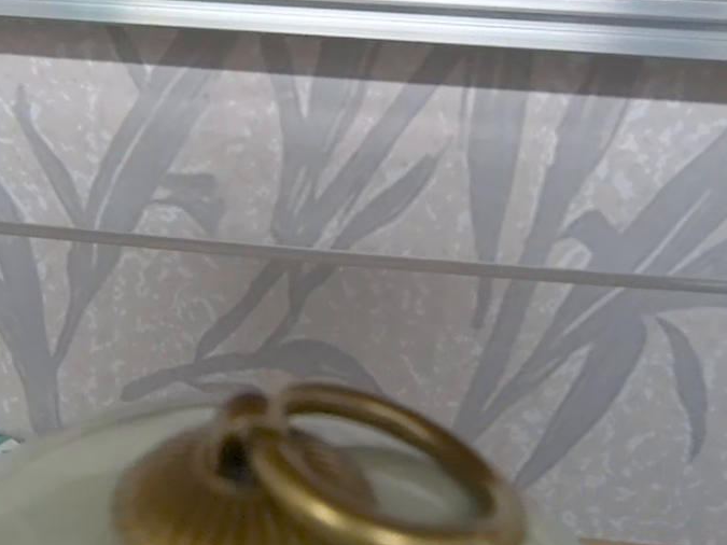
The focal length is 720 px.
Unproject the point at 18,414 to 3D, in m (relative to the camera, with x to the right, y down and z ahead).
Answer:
(-0.258, 0.098, 0.514)

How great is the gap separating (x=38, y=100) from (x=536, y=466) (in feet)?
1.34

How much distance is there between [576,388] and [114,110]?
0.35 m

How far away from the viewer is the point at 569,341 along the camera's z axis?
505 millimetres

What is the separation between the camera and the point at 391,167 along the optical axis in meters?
0.47

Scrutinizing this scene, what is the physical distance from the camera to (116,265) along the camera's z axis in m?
0.48

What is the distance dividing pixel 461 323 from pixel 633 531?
0.18 meters

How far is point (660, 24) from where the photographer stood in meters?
0.41

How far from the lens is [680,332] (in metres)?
0.50

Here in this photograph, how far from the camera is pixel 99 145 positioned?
1.512ft

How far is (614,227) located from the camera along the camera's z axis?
1.588 feet

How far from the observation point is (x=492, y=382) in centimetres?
51.2

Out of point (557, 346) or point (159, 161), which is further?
point (557, 346)

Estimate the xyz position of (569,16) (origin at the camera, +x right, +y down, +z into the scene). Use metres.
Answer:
(0.108, -0.130, 0.406)

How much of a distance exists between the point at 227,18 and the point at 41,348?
25.9 centimetres

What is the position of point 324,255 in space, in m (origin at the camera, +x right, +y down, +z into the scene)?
(-0.029, -0.011, 0.486)

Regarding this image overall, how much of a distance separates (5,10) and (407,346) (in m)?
0.33

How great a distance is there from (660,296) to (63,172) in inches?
15.68

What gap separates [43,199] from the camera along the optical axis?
1.545 feet
